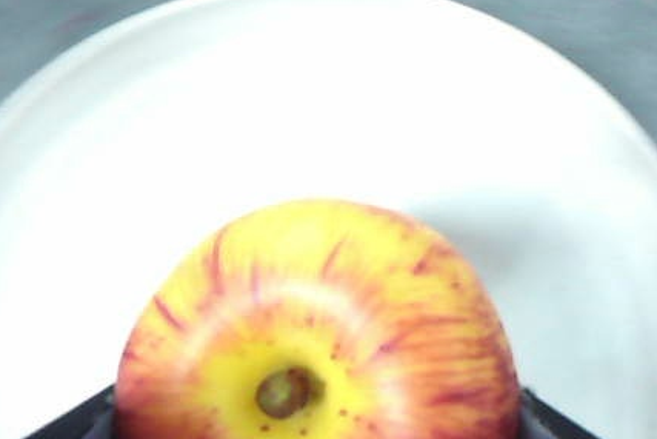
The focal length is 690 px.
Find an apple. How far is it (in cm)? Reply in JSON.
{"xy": [320, 393], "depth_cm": 10.8}
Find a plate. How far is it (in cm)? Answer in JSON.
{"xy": [231, 100], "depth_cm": 18.7}
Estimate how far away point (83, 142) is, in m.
0.19
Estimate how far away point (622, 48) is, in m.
0.19
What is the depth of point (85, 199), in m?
0.19
